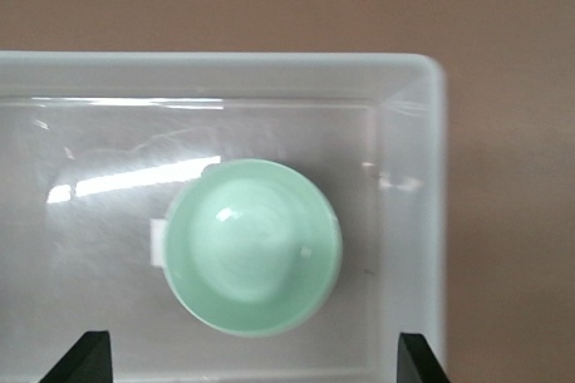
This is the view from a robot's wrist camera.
The forward distance from the fingertips along the gripper's axis to the green bowl at pixel 252,246 is 21.4 cm.
For alignment with the green bowl at pixel 252,246, the direction of travel is left.
